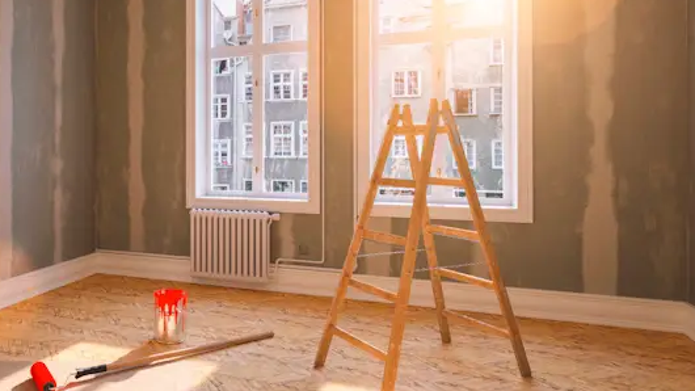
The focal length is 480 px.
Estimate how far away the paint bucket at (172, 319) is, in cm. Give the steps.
Edge pixels: (170, 287), (170, 344)
True span ≈ 31.8 cm
Apparent span = 344 - 287 = 57 px
Depth = focal length * true span / apparent span = 480 * 31.8 / 57 = 267.8 cm
